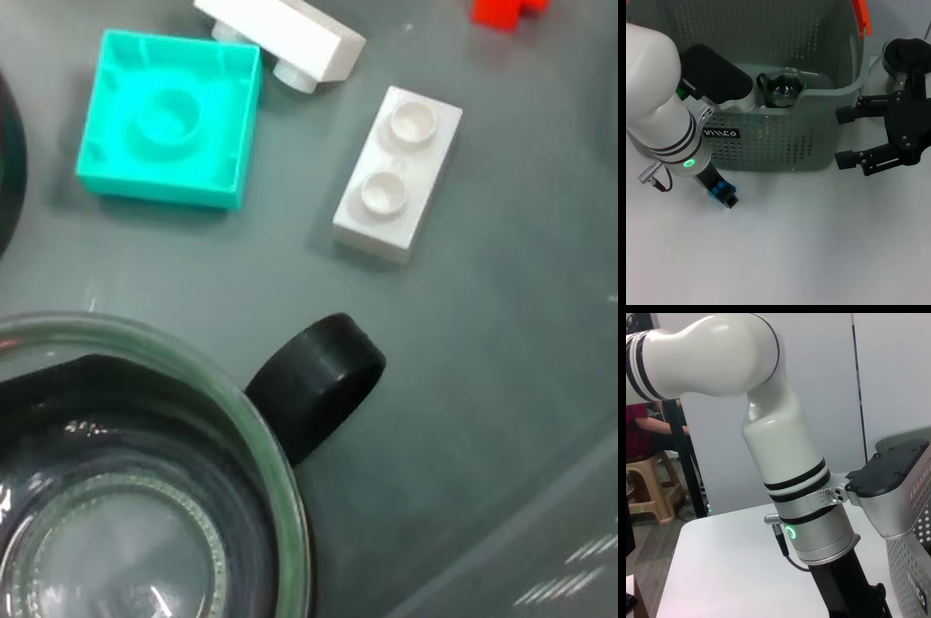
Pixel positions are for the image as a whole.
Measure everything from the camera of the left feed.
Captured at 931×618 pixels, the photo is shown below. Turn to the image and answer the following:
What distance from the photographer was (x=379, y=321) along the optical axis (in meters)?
0.20

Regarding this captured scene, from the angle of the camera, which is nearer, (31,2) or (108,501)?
(108,501)

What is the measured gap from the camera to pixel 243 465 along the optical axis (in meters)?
0.17

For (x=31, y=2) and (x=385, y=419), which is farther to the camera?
(x=31, y=2)

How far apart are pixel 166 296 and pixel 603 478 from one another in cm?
9.0

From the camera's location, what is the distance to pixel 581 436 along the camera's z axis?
193 millimetres

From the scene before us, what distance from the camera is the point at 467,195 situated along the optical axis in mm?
209

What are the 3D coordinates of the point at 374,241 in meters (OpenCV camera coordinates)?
(0.013, -0.013, 0.199)

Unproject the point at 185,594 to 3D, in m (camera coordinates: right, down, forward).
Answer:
(-0.022, 0.051, 0.184)

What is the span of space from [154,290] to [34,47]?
0.201 ft

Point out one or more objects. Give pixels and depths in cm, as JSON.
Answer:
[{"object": "teacup", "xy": [53, 559], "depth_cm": 18.6}, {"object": "teal square block", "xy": [168, 118], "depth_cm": 20.8}, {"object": "white two-stud block", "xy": [398, 172], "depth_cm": 20.0}]

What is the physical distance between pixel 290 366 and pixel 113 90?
79 mm

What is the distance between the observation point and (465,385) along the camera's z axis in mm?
198

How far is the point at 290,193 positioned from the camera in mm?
211

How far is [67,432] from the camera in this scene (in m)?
0.18

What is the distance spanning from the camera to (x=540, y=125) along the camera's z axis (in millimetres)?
212

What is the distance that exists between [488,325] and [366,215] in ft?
0.10
